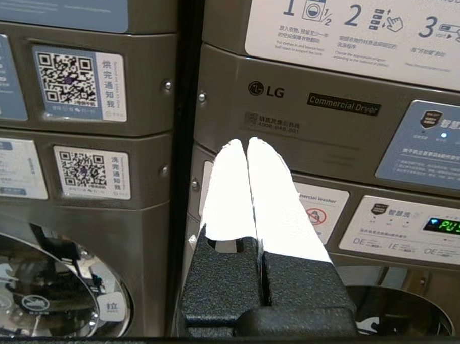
Input: Give me the width of the QR code label at <92, 169>, please. Use cm.
Output: Approximately 9.8 centimeters.
Input: Width across the QR sticker at <67, 73>, please. Use cm.
Output: Approximately 6.3 centimeters.
Input: Say the depth of the green display at <443, 226>. Use cm.
Output: Approximately 43.9 centimeters.
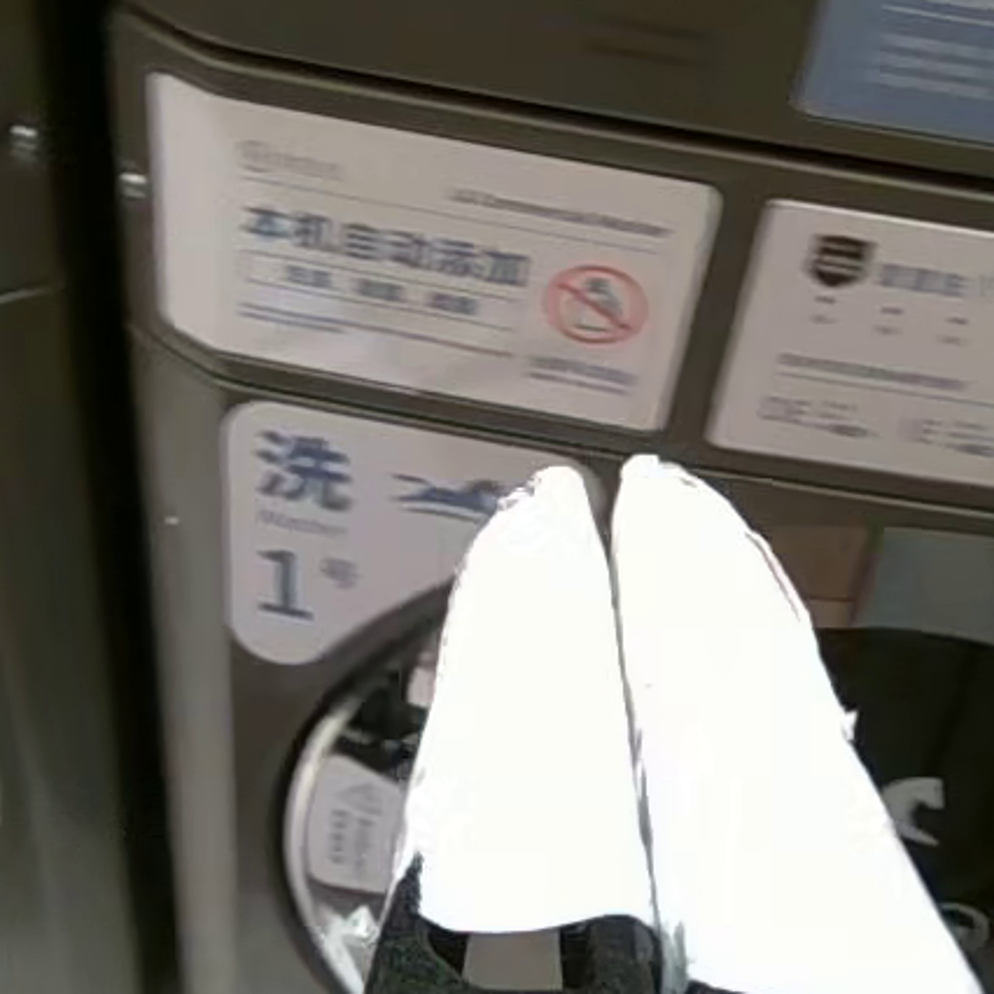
Input: Say the depth of the white instruction label at <467, 271>. Use cm.
Output: Approximately 52.6 centimeters.
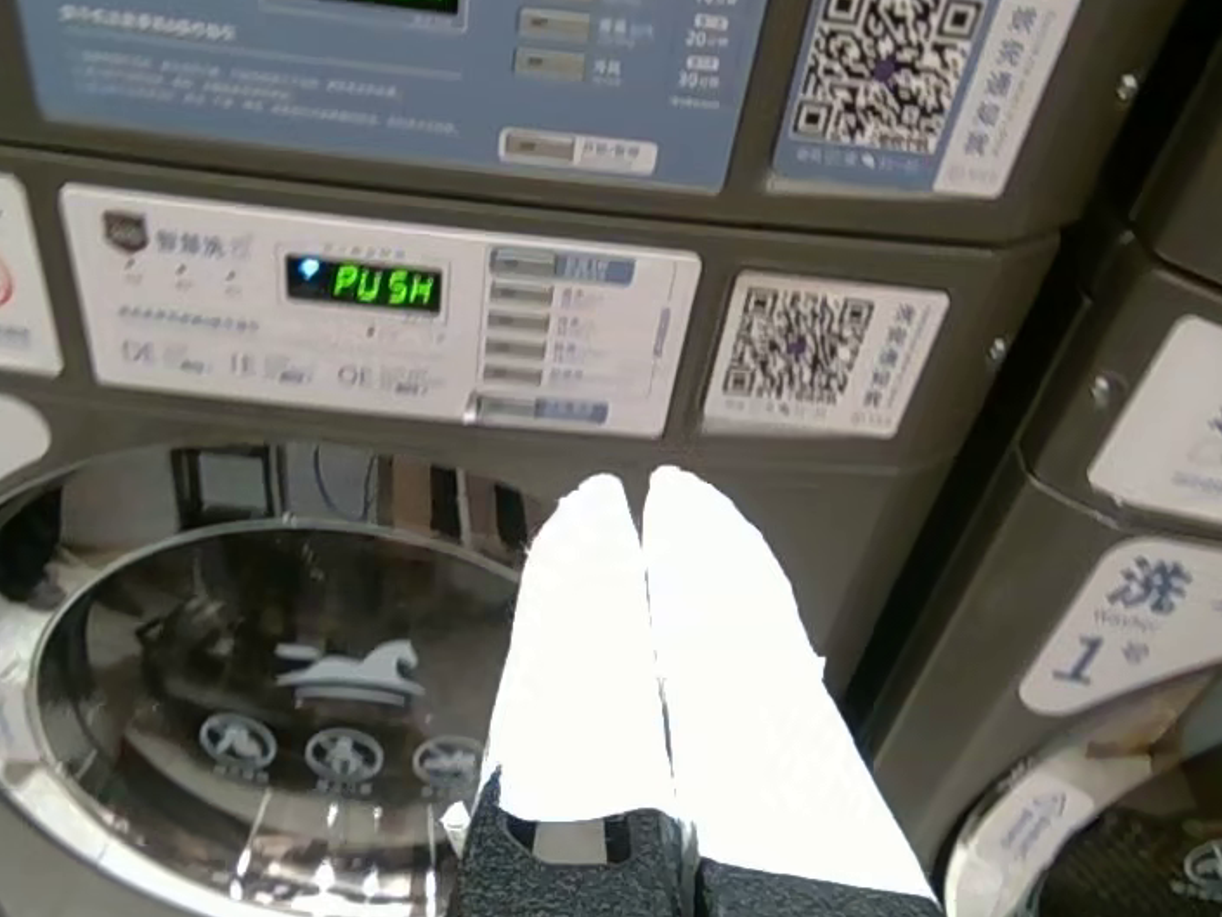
Input: Say the depth of the QR sticker at <891, 39>. Use cm.
Output: Approximately 43.6 centimeters.
